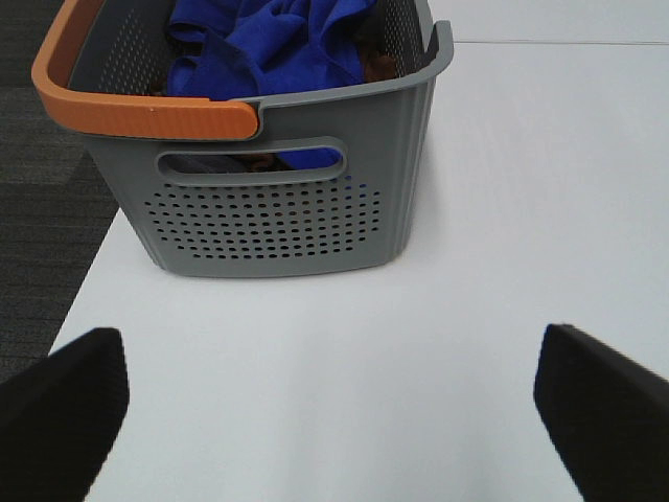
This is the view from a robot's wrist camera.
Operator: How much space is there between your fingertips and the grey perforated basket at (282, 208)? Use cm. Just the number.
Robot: 25.6
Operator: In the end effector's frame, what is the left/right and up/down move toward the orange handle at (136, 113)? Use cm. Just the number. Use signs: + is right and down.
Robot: [-10.9, -2.8]
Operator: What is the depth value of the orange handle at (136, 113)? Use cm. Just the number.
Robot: 29.8
